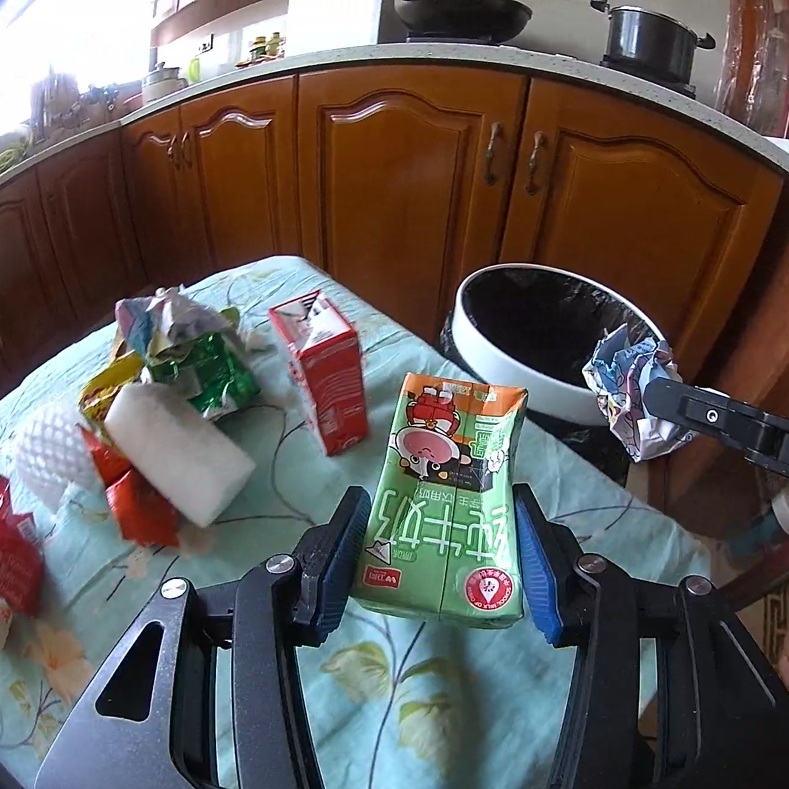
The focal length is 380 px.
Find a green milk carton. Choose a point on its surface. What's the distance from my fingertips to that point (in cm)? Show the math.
Where the fingertips would meet: pixel (434, 495), depth ≈ 13.1 cm
Green milk carton: pixel (453, 485), depth ≈ 11.3 cm
Forward = object depth − fingertip depth = 11.3 − 13.1 = -1.8 cm
Right of the fingertips ≈ 0.6 cm
Down from the fingertips ≈ -0.8 cm
Straight-line distance = √(forward² + right² + down²) = √((-1.8)² + 0.6² + (-0.8)²) = 2.1 cm
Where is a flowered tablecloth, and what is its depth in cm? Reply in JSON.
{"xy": [392, 697], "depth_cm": 12.1}
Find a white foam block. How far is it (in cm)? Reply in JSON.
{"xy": [174, 449], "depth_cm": 14.5}
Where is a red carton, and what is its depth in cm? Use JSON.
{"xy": [325, 376], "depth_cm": 17.3}
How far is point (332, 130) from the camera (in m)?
0.569
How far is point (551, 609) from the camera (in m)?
0.068
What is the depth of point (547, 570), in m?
0.076
